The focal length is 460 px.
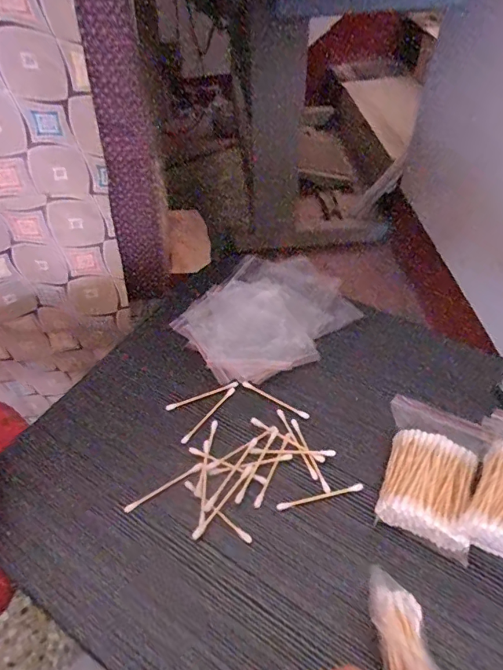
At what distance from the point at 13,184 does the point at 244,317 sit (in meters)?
0.292

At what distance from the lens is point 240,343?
0.451 meters

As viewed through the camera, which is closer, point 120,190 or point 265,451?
point 265,451

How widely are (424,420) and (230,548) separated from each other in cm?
18.3

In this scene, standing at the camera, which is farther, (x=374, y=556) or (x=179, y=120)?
(x=179, y=120)

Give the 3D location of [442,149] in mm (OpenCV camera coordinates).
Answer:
(406, -395, 998)

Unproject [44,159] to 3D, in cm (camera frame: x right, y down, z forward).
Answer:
(-22.1, -18.7, 48.7)

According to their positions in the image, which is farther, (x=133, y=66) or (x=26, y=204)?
(x=26, y=204)

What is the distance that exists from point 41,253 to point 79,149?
136mm

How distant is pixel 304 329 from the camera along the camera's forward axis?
47.4 centimetres

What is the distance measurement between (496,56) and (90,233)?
76.0cm

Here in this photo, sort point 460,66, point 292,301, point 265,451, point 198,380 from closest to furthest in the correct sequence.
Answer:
point 265,451 → point 198,380 → point 292,301 → point 460,66

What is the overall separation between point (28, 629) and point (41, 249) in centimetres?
61.4

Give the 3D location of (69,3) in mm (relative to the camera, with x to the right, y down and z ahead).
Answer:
(-154, -281, 388)

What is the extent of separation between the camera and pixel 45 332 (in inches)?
26.08

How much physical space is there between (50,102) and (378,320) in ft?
1.294

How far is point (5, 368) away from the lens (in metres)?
0.722

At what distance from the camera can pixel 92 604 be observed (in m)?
0.325

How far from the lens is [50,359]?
28.40 inches

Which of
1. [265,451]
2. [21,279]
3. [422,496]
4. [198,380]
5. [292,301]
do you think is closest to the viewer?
[422,496]

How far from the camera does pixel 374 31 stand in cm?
163.5

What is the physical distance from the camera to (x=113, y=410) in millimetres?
420

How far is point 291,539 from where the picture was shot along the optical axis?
0.347m
